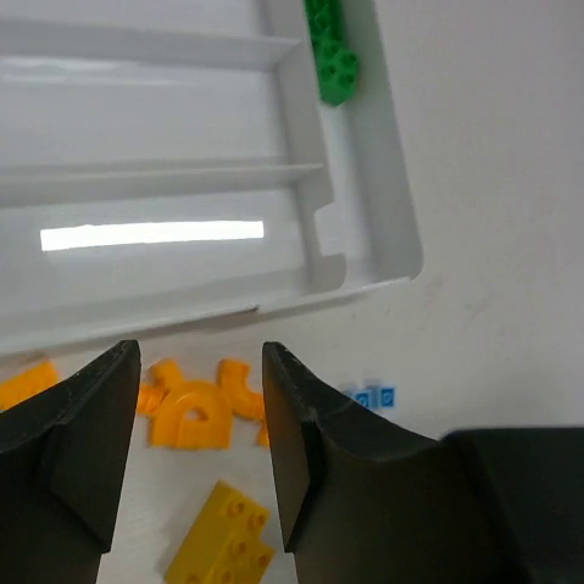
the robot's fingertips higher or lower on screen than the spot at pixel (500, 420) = higher
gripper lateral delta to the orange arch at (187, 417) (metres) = left by 0.017
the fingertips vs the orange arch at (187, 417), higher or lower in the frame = higher
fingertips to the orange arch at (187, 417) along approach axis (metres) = 0.041
